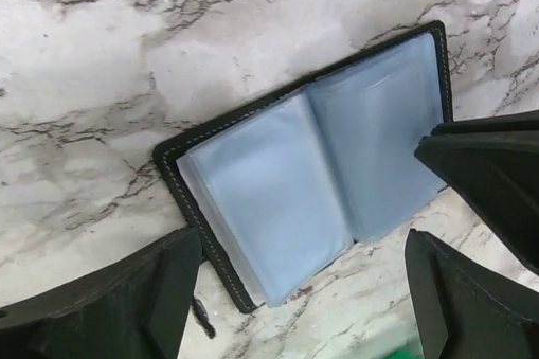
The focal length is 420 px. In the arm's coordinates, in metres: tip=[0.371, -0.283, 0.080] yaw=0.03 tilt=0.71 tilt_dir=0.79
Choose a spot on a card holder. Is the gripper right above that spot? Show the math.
Card holder: at (237, 172)
Where the gripper would land: (246, 191)
Gap right in the image: about -0.004 m
Gap up in the image: about 0.010 m
Image right, in the arm's axes = (cos(yaw), sin(yaw)) = (cos(0.03), sin(0.03)) = (1.000, 0.030)
Image up, in the arm's axes = (-sin(yaw), cos(yaw)) = (-0.030, 1.000)
Move = gap right * image right + gap up * image up = -0.004 * (1.000, 0.030) + 0.010 * (-0.030, 1.000) = (-0.004, 0.010) m
Goal = tip + move = (0.371, -0.283) + (-0.004, 0.010) = (0.367, -0.273) m
Length of the move = sqrt((-0.004)^2 + 0.010^2) = 0.011 m
Lined up (within 0.02 m)? 0.011 < 0.02, so yes
